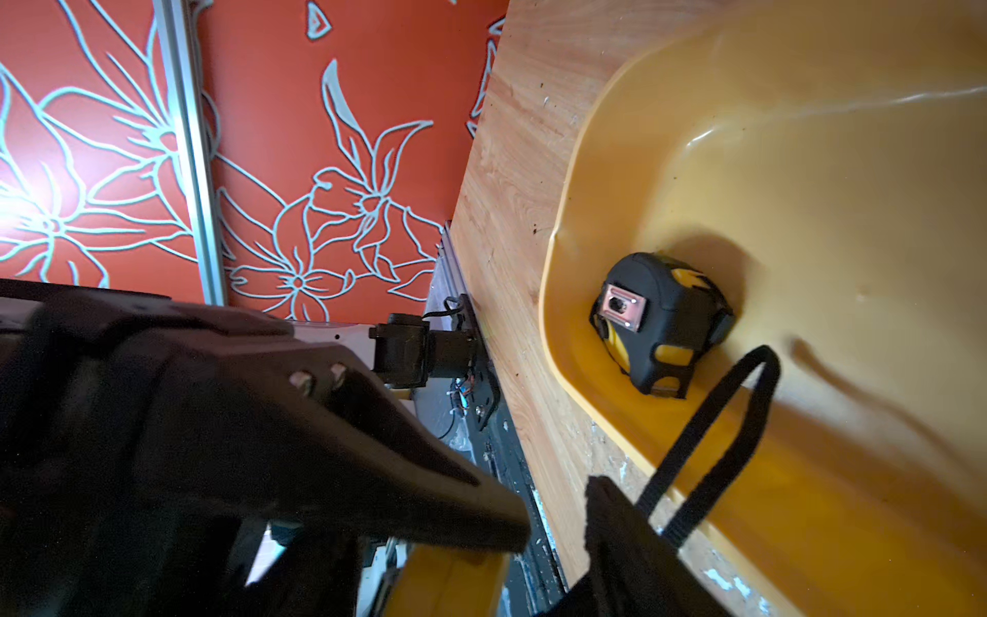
Along the approach direction, how far is the black tape measure at pixel x=663, y=313 past the fingertips? Report lengths in centimetres. Number only.
=> 8.7
What's the lateral misalignment of the black tape measure at pixel x=663, y=313 relative to the jaws? Report lengths in centimetres. Number only. Count left as positive.
=> -8.7
